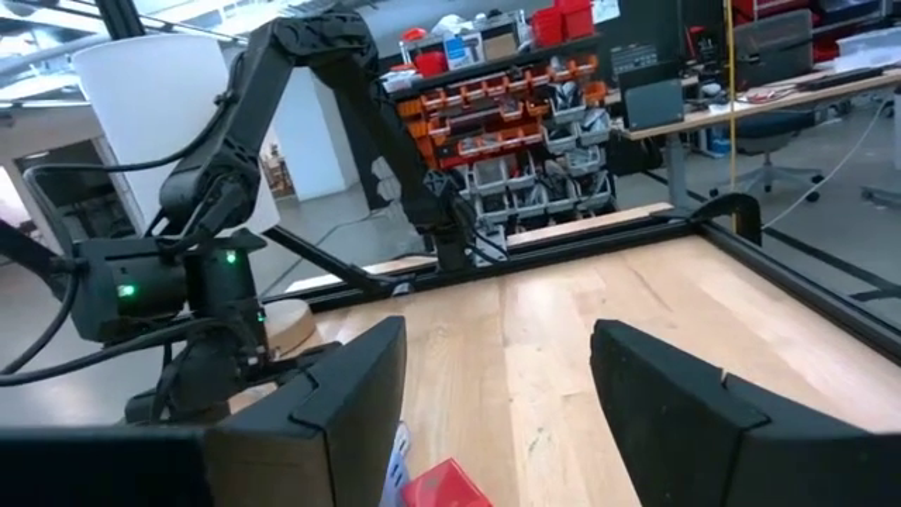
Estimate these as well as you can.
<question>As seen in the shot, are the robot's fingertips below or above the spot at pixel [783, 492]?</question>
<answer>above</answer>
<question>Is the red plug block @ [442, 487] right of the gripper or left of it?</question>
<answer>left</answer>
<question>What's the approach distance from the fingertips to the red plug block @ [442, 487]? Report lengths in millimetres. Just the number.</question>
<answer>139</answer>
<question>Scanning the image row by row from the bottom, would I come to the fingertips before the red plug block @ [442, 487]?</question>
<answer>no</answer>
